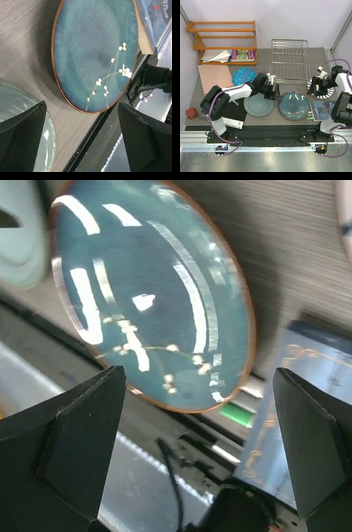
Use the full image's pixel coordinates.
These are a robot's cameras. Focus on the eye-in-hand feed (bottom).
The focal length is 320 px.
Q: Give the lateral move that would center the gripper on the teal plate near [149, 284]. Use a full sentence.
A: In the left-right direction, the teal plate near [149, 284] is displaced from the claw by 46 millimetres left.
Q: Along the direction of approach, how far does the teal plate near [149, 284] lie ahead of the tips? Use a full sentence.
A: Projected onto the approach axis, the distance from the fingertips to the teal plate near [149, 284] comes to 134 millimetres.
